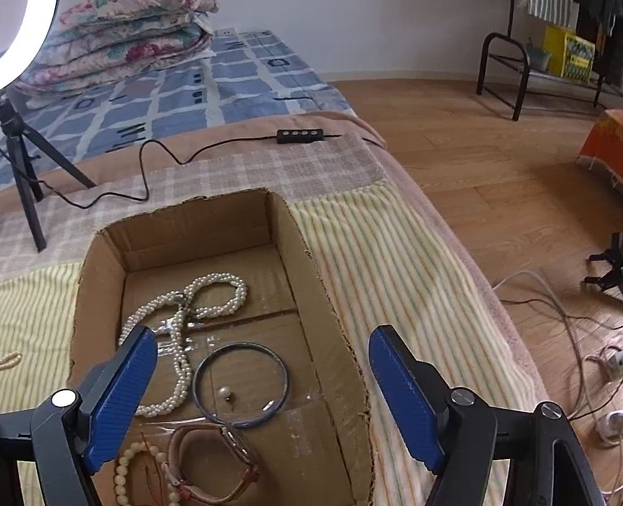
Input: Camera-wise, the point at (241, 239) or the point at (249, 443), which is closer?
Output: The point at (249, 443) is nearer.
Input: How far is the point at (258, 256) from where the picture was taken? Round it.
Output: It's about 0.31 m away.
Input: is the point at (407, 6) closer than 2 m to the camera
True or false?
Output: True
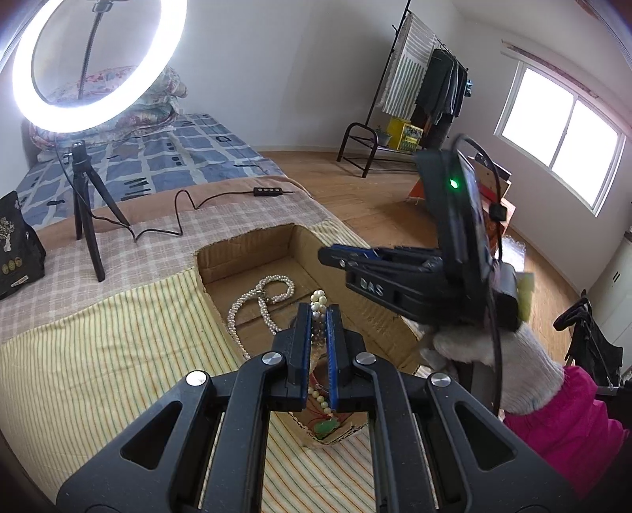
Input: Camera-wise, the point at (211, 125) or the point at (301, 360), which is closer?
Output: The point at (301, 360) is nearer.
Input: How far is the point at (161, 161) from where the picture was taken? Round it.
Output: It's about 0.61 m away.
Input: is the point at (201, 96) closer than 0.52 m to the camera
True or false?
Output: False
